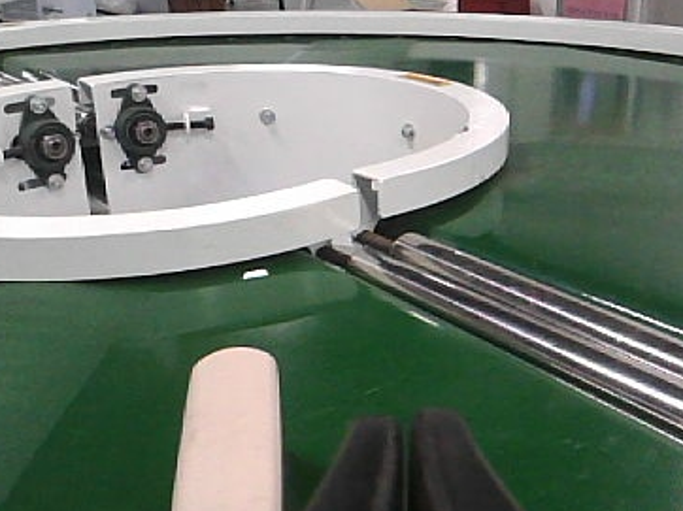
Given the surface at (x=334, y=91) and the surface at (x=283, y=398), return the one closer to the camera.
surface at (x=283, y=398)
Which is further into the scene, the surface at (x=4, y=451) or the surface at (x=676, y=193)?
surface at (x=676, y=193)
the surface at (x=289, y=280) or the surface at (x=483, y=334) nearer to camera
surface at (x=483, y=334)
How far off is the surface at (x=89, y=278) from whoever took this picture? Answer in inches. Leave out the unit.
24.9
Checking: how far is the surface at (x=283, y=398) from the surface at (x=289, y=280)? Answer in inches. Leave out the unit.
6.1
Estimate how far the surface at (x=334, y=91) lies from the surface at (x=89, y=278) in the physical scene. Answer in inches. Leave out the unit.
22.3
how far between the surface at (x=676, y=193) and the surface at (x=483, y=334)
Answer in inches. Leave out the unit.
12.8
